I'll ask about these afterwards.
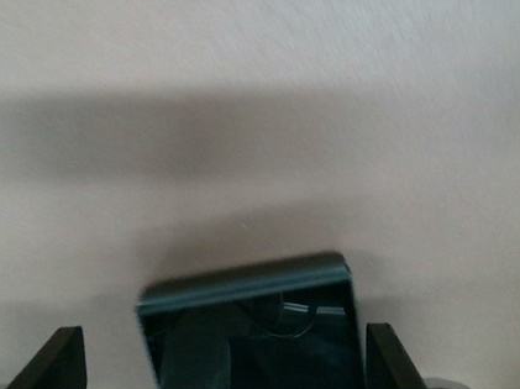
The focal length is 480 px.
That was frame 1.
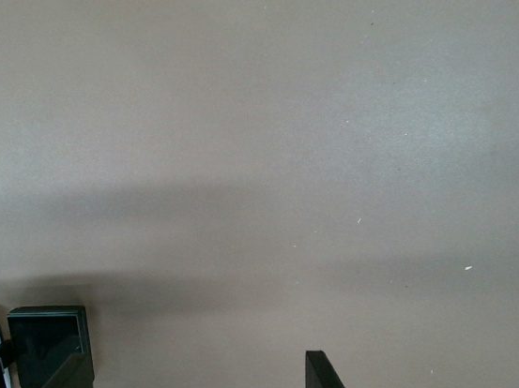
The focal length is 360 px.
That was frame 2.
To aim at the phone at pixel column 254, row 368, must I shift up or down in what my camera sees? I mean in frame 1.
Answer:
down
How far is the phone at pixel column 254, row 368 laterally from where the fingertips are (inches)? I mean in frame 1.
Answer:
0.4 right
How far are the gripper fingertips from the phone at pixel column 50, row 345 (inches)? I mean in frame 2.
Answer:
9.4
